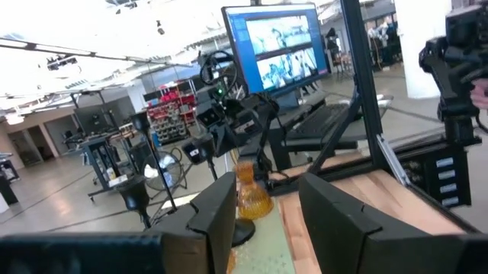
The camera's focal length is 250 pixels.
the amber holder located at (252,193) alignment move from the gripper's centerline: Left by 1 mm / down by 191 mm
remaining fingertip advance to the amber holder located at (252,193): 293 mm
